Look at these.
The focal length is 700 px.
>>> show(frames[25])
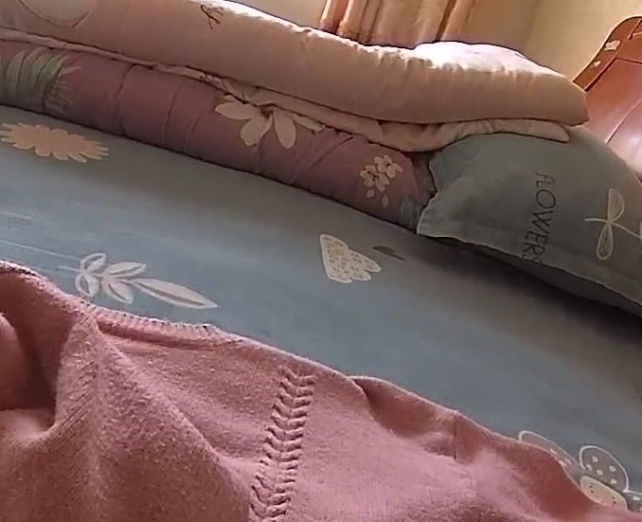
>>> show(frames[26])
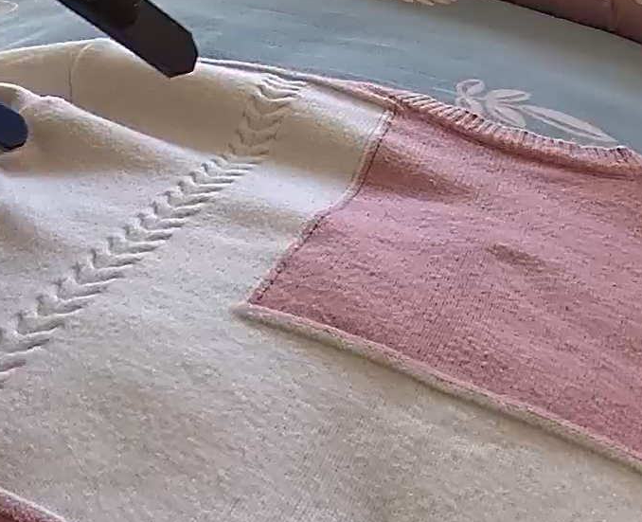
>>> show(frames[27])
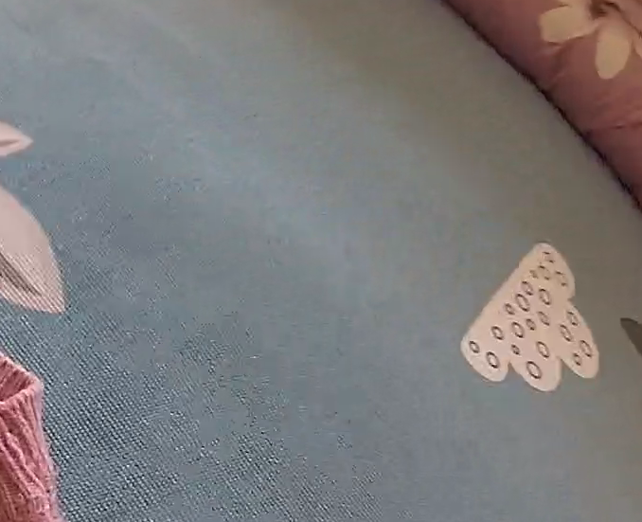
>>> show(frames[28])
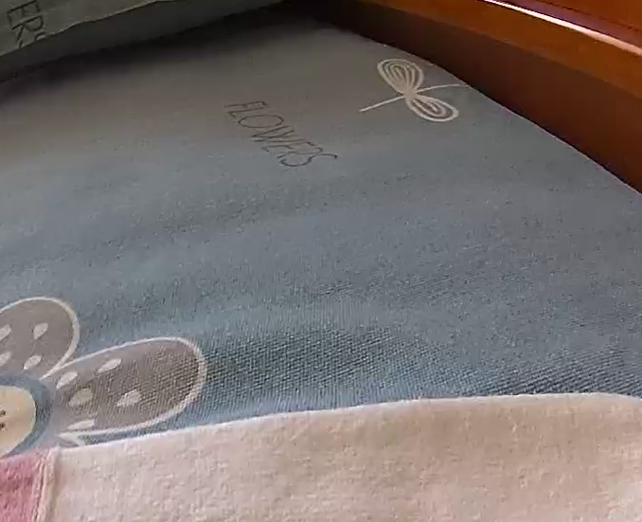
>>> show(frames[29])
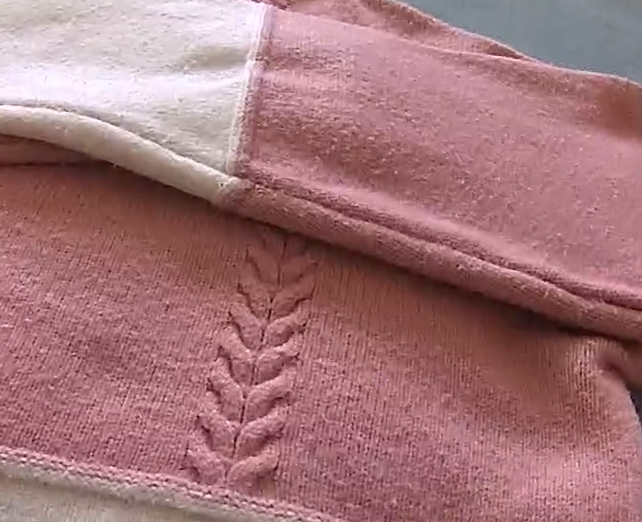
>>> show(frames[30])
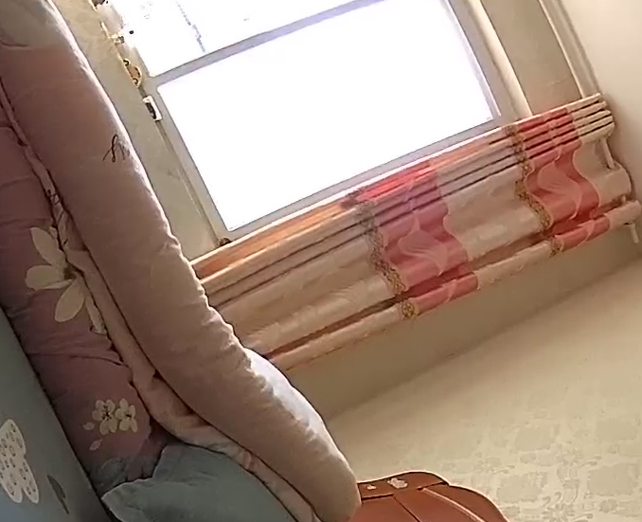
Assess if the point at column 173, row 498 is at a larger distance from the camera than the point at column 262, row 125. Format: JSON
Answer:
{"estimate": false}
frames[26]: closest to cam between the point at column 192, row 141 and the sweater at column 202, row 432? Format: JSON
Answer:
{"estimate": "sweater at column 202, row 432"}
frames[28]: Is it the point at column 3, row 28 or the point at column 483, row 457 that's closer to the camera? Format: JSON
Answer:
{"estimate": "point at column 483, row 457"}
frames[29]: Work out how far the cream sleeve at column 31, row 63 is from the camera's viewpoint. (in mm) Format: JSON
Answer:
{"estimate_mm": 231}
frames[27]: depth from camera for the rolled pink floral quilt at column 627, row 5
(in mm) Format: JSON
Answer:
{"estimate_mm": 542}
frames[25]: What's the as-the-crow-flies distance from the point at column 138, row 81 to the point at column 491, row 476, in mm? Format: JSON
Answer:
{"estimate_mm": 754}
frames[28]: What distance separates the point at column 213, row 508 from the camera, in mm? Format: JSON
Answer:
{"estimate_mm": 161}
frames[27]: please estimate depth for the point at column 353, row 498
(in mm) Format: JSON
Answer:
{"estimate_mm": 228}
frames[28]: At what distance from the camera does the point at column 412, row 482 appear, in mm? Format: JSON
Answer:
{"estimate_mm": 162}
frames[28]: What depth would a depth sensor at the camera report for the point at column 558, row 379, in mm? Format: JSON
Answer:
{"estimate_mm": 202}
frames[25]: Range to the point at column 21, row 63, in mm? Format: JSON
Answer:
{"estimate_mm": 932}
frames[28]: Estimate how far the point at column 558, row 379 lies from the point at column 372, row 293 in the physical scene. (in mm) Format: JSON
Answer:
{"estimate_mm": 76}
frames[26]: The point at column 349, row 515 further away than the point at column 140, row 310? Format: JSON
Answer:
{"estimate": false}
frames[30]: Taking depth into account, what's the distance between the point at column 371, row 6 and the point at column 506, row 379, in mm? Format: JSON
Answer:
{"estimate_mm": 1505}
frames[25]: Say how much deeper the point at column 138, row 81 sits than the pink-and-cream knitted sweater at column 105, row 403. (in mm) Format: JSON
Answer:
{"estimate_mm": 718}
